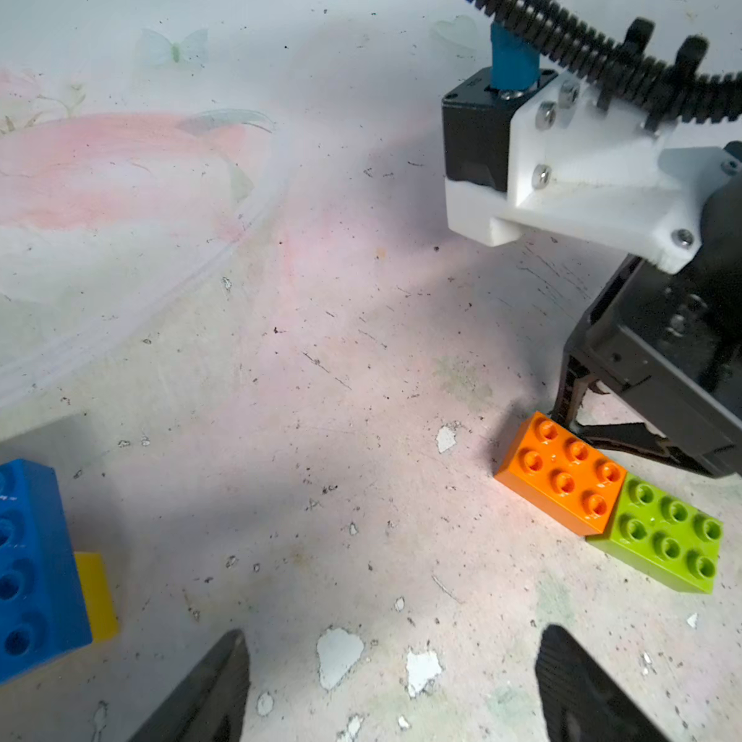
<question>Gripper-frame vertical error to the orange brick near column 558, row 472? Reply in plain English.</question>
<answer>In the gripper's frame, the vertical correction needed to align with the orange brick near column 558, row 472 is 2 centimetres down.</answer>
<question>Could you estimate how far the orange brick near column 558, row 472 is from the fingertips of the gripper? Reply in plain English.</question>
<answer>The gap between the jaw tips and the orange brick near column 558, row 472 is about 11 centimetres.</answer>
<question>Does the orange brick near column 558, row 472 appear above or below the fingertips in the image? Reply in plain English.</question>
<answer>The orange brick near column 558, row 472 appears above the fingertips in the image.</answer>
